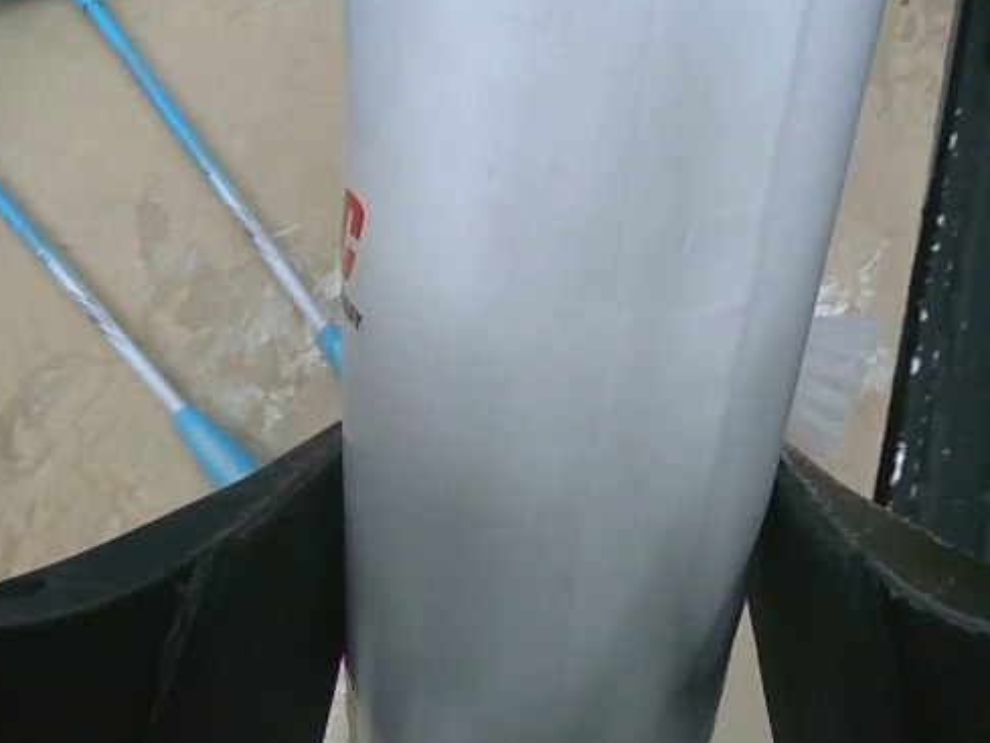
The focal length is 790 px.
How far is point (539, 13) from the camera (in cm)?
7.7
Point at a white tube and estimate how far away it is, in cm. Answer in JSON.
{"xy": [606, 84], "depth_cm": 7.9}
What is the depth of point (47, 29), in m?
0.351
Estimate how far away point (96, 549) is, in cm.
8.5
